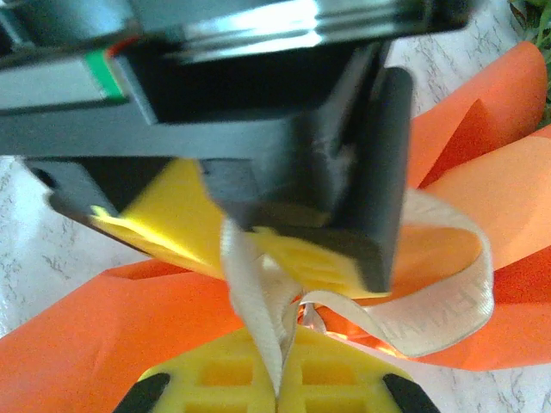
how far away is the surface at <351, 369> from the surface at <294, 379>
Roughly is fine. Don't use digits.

twelve millimetres

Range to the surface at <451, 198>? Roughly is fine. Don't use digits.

one hundred fifty-three millimetres

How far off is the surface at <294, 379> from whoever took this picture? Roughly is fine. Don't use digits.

sixty-three millimetres

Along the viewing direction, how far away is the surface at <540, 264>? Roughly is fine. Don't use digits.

one hundred fifty-one millimetres

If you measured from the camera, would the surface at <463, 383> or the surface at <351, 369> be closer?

the surface at <351, 369>

